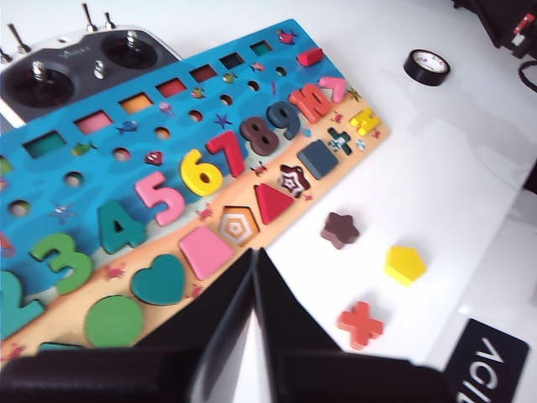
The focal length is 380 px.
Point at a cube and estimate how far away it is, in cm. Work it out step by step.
Location: (318, 158)
Opposite edges: (307, 146), (329, 171)
Size in pixels = sqrt((329 - 307)**2 + (171 - 146)**2) = 33 px
Real size ~ 3.6 cm
Distance from the camera = focal length * real size / size in pixels = 380 * 3.6 / 33 = 41.5 cm
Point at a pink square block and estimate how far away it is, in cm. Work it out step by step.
Location: (205, 251)
Opposite edges: (191, 232), (218, 268)
Size in pixels = sqrt((218 - 191)**2 + (268 - 232)**2) = 45 px
Real size ~ 3.6 cm
Distance from the camera = focal length * real size / size in pixels = 380 * 3.6 / 45 = 30.4 cm
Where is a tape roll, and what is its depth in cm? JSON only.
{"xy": [425, 66], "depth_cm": 61.2}
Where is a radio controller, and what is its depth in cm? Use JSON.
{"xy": [76, 63], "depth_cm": 36.5}
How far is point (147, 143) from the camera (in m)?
0.332
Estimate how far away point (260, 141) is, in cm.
37.7
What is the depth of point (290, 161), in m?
0.394
